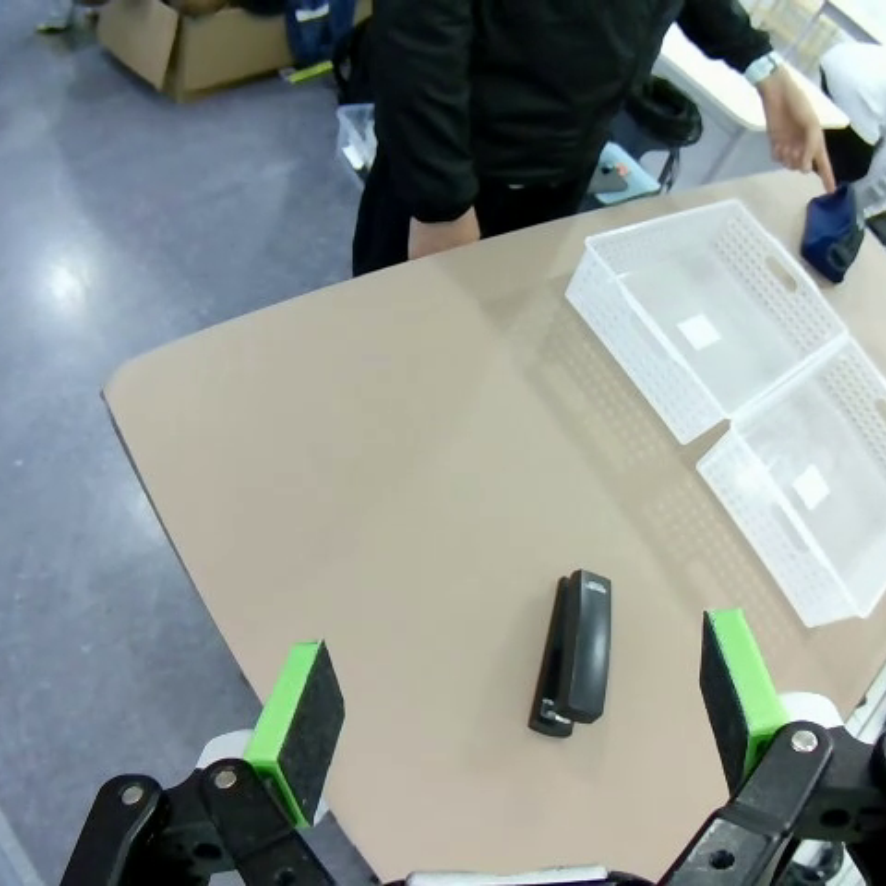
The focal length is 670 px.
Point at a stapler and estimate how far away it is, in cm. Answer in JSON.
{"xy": [574, 650], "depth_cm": 43.5}
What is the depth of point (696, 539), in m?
0.567
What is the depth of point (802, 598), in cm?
54.9
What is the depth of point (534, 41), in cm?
62.8
